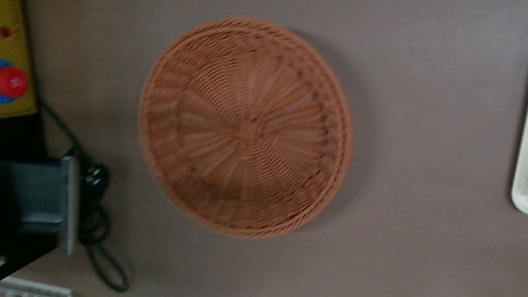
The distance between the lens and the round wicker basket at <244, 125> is 54 cm.
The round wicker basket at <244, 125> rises 5 cm from the work surface.
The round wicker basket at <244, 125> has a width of 29 cm.
